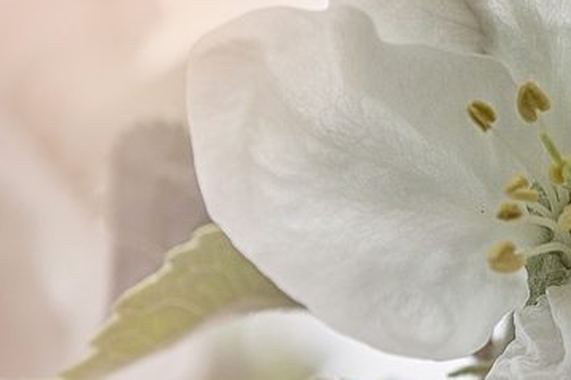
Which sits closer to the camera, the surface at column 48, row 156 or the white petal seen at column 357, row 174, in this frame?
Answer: The white petal seen at column 357, row 174
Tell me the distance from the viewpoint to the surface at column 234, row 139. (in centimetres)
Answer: Approx. 13.6 cm
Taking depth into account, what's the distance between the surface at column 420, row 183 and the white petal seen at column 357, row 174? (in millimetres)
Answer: Approx. 4 mm
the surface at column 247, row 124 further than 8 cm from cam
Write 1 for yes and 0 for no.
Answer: 1
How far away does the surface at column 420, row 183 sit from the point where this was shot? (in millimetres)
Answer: Approx. 142 mm
